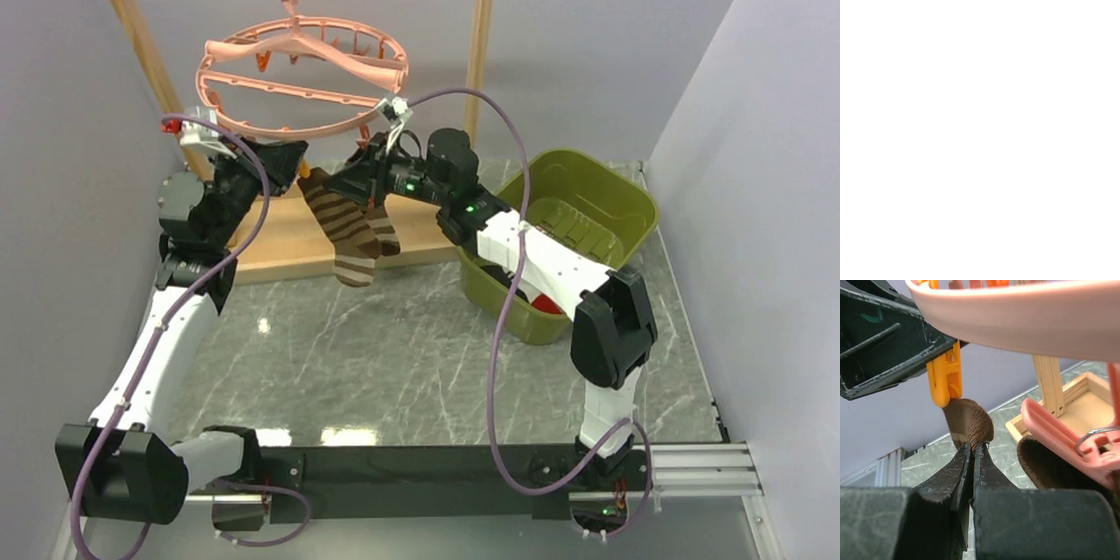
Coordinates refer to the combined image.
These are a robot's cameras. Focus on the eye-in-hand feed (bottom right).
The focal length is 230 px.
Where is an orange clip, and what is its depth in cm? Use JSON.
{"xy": [944, 376], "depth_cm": 14.3}
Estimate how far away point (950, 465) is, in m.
0.101
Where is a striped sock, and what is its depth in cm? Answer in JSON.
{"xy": [969, 426], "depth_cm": 15.0}
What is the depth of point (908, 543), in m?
0.034
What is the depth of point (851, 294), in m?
0.125
